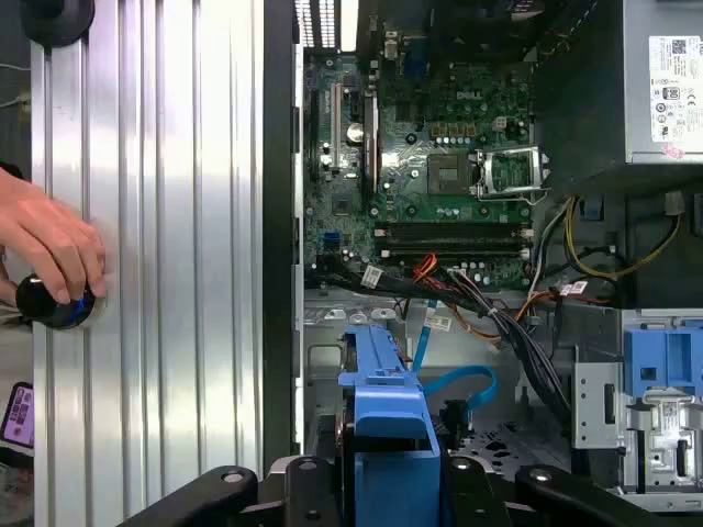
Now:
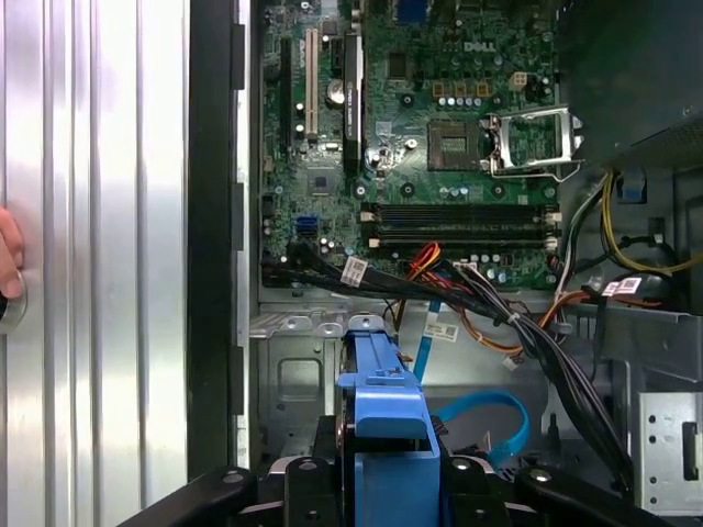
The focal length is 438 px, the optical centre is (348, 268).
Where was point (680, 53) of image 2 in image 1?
[609, 119]
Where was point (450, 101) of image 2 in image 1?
[445, 140]
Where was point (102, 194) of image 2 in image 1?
[167, 213]
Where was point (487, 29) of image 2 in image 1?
[475, 81]
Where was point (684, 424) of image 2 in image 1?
[606, 385]
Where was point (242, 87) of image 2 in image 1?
[298, 151]
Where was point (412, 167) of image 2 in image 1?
[415, 192]
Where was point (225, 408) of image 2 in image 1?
[288, 372]
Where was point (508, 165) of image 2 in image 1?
[491, 191]
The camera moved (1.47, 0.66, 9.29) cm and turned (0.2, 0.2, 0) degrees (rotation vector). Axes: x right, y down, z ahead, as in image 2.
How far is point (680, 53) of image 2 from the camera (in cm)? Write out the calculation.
In image 1: (609, 119)
Lens distortion: small
Without the rotation = (609, 119) rotated by (-0.2, -0.2, 0) degrees = (607, 121)
Parallax in x = 607 - 680 = -73 px
Pixels from centre = 607 - 348 = 259 px
Depth = (focal length × move right - pixels from centre × move ahead) / parallax = (438 × 1.47 - 259 × 9.29) / (-73) = (643.86 - 2406.11) / (-73) = -1762.25 / (-73) = 24.1 cm
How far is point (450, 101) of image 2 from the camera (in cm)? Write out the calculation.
In image 1: (445, 140)
Lens distortion: small
Without the rotation = (445, 140) rotated by (-0.2, -0.2, 0) degrees = (443, 142)
Parallax in y = 142 - 101 = 41 px
Pixels from centre = 142 - 268 = -126 px
Depth = (focal length × move down - pixels from centre × move ahead) / parallax = (438 × 0.66 - (-126) × 9.29) / 41 = (289.08 - (-1170.54)) / 41 = 1459.62 / 41 = 35.6 cm
